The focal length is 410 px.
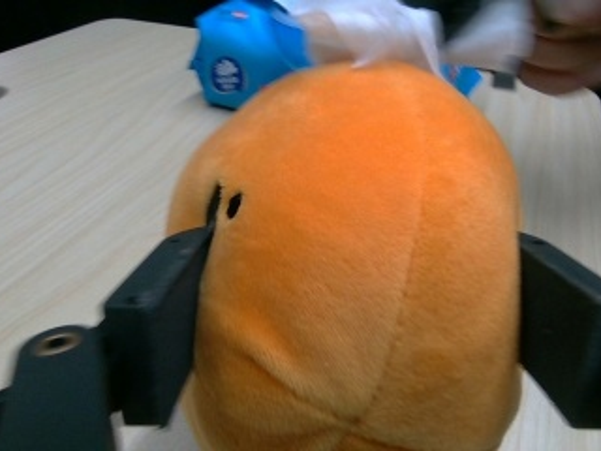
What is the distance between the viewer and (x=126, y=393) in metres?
0.07

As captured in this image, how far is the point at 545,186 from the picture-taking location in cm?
25.9

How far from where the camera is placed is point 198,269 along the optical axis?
8.2cm

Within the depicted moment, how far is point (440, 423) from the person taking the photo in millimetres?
70

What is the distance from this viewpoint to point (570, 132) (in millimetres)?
312

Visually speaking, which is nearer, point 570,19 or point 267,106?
point 267,106

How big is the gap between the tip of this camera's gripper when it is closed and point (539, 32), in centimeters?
13.3

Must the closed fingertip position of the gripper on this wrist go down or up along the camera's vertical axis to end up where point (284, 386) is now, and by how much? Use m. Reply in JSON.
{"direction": "down", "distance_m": 0.020}

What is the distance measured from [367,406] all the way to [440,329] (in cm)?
1.8

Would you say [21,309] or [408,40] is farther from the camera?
[21,309]

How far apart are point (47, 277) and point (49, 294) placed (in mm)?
12

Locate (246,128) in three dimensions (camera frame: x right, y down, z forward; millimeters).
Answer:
(-12, -22, 91)

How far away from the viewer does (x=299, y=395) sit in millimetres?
69

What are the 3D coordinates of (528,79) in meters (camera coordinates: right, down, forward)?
(0.109, -0.070, 0.191)

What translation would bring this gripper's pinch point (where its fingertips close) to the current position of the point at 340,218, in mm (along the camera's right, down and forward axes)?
(-6, -9, -41)

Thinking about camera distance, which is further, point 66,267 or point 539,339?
point 66,267

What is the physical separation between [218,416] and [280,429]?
13 millimetres

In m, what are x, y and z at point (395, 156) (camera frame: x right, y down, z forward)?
(0.018, -0.013, 0.075)

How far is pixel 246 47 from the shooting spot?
298 millimetres

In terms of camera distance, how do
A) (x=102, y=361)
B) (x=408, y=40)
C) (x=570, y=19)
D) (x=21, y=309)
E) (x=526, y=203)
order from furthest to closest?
1. (x=526, y=203)
2. (x=21, y=309)
3. (x=570, y=19)
4. (x=408, y=40)
5. (x=102, y=361)

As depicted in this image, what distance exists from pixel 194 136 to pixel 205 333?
0.834ft

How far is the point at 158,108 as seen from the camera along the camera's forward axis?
346 mm

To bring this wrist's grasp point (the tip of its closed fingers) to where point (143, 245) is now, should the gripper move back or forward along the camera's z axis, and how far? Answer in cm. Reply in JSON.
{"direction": "forward", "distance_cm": 11.0}

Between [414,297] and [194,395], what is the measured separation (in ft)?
0.16

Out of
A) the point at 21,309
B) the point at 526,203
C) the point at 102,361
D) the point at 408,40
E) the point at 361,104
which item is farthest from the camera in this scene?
the point at 526,203

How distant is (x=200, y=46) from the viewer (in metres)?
0.32

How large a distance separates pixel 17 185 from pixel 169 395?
256 mm
